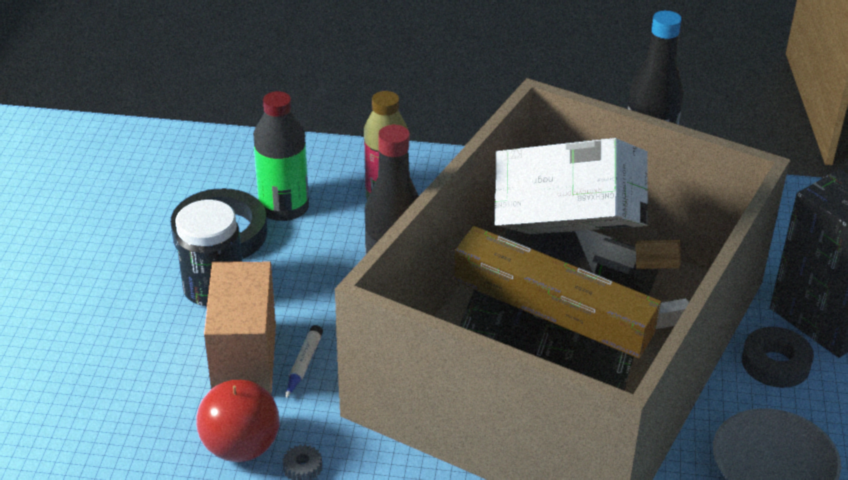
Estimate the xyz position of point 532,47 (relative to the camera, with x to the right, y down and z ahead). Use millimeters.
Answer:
(240, -426, 3050)

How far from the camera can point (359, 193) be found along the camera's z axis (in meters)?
1.64

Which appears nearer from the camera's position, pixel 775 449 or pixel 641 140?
pixel 775 449

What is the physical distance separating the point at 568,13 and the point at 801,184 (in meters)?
1.58

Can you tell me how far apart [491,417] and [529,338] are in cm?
19.6

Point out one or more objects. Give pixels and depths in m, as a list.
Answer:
- box [572,187]: 1.317 m
- bottle [281,160]: 1.539 m

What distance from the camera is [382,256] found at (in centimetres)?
129.5

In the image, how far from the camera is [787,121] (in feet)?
9.33

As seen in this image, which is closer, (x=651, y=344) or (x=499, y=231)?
(x=651, y=344)

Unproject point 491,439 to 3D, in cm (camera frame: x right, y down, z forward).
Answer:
(6.2, 18.3, 126.5)

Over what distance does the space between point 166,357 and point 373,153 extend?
1.106 feet

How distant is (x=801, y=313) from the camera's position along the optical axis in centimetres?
145.1

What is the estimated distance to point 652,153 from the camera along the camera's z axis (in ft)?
4.85

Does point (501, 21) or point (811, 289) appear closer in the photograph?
point (811, 289)

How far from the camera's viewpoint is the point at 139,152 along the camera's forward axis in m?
1.69

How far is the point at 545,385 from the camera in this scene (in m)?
1.19

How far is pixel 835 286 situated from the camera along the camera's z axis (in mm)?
1395

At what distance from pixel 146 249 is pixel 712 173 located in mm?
631
